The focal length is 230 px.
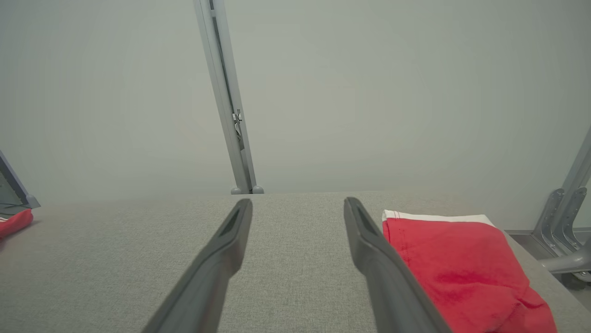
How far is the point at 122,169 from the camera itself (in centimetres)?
82.4

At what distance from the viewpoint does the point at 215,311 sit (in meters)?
0.067

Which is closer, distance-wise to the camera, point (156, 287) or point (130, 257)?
point (156, 287)

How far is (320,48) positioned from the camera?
0.583 metres

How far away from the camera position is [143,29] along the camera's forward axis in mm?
601

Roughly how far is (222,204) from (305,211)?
0.579ft

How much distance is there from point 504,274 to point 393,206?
0.655ft

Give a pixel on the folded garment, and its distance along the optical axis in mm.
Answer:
[461, 263], 228 mm

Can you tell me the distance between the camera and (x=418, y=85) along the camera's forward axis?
23.13 inches

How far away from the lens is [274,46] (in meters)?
0.596

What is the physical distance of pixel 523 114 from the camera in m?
0.576

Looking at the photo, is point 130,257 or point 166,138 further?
point 166,138

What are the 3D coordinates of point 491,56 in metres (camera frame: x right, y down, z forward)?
(0.483, -0.317, 0.530)

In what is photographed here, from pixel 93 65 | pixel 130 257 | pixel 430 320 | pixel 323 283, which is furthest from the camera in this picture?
pixel 93 65

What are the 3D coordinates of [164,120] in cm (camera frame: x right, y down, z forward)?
(-41.2, -20.9, 71.9)

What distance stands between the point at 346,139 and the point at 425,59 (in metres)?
0.279

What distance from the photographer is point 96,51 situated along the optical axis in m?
0.638

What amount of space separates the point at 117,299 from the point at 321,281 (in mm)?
245
